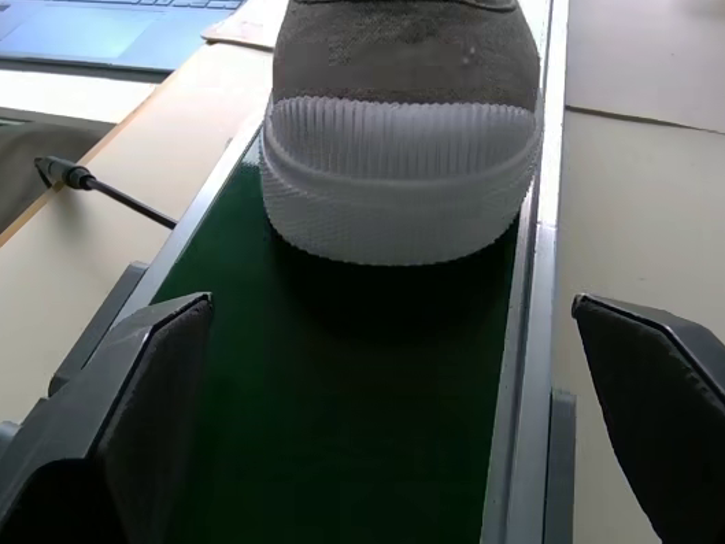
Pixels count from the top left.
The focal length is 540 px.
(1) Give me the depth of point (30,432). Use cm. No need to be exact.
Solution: ~6 centimetres
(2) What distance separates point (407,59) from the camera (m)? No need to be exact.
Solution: ~0.11 metres
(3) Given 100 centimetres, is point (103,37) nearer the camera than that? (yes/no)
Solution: Yes
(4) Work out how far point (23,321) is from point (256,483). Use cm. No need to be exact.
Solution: ~14 centimetres
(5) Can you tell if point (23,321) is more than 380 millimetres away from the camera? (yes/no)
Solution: No
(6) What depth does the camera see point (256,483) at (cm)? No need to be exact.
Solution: ~10 centimetres
